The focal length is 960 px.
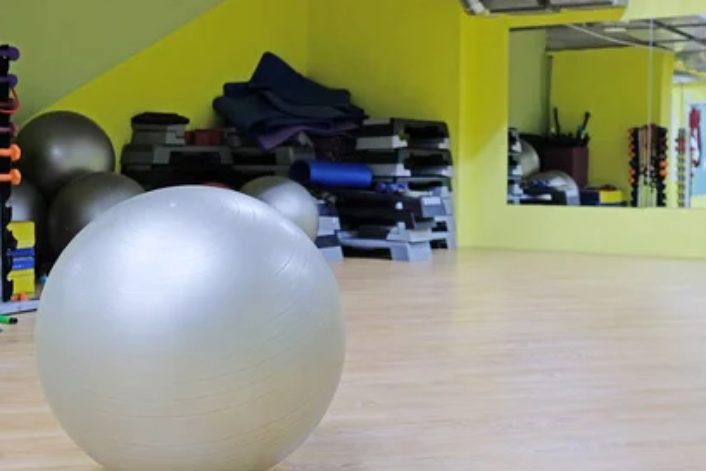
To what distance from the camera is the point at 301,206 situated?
6.89 metres

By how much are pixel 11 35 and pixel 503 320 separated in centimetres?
422

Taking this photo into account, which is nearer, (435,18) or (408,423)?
(408,423)

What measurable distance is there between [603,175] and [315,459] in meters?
6.60

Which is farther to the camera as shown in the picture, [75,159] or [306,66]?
[306,66]

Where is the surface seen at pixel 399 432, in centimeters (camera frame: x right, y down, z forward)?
(13, 56, 272)

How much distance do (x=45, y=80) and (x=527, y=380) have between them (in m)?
4.96

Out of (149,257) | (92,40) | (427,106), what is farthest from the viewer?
(427,106)

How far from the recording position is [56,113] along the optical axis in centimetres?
632

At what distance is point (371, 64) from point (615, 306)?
4.58m

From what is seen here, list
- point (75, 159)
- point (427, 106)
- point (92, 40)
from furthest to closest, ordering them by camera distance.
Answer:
point (427, 106) > point (92, 40) > point (75, 159)

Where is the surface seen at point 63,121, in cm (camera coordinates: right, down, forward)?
(-185, -73, 624)

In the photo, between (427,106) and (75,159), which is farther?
(427,106)

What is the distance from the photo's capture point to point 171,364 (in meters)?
1.99

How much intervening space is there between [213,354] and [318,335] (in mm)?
257

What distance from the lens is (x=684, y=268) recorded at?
7043 mm

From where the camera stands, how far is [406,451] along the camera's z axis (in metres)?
2.54

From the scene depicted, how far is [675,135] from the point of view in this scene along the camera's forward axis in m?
8.12

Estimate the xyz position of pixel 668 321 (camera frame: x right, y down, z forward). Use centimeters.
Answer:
(154, 42, 462)

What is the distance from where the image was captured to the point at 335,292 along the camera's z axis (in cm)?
227

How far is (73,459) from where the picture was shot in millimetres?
2496

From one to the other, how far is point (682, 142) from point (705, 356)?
15.4ft

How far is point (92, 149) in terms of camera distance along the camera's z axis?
625 centimetres
